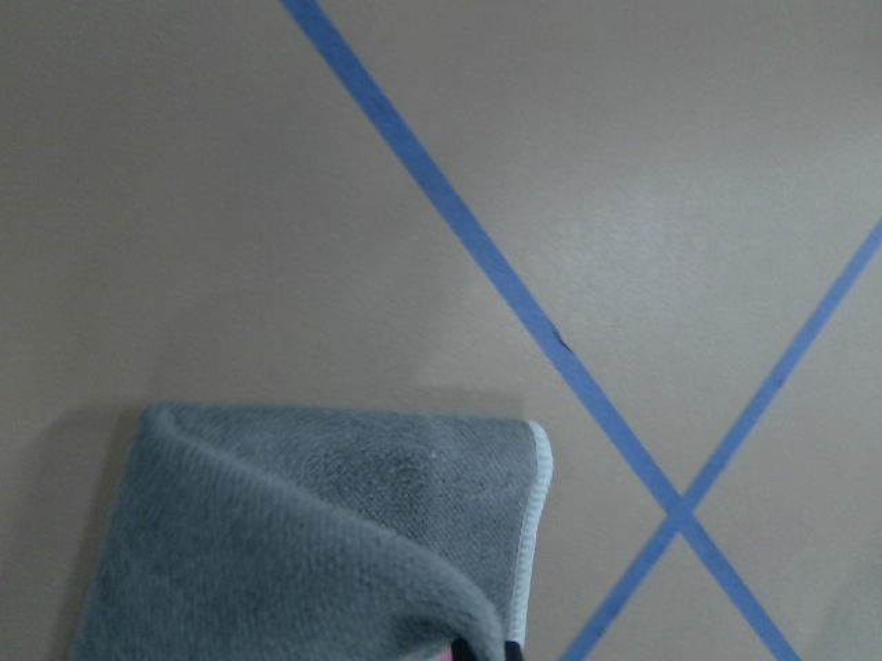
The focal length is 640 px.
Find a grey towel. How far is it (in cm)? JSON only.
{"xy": [280, 533], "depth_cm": 17.2}
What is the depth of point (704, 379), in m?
0.280
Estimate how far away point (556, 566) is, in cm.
24.3
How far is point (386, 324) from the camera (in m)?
0.218
